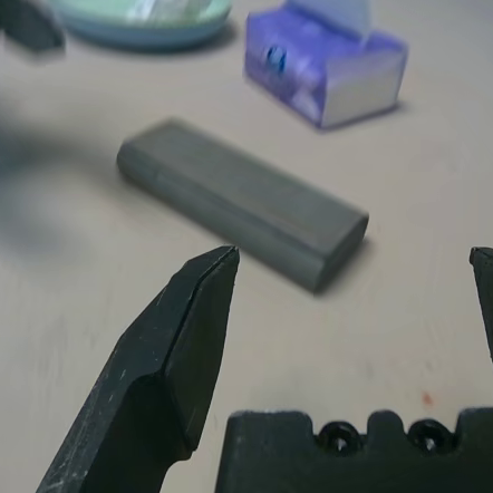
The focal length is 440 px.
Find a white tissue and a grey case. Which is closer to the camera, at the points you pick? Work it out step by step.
White tissue: at (339, 2), depth ≈ 35.2 cm
Grey case: at (282, 220), depth ≈ 23.8 cm
Compare the depths: 23.8 < 35.2
Closer: grey case
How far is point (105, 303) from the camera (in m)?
0.211
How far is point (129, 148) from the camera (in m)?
0.271
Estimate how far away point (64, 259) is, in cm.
22.7
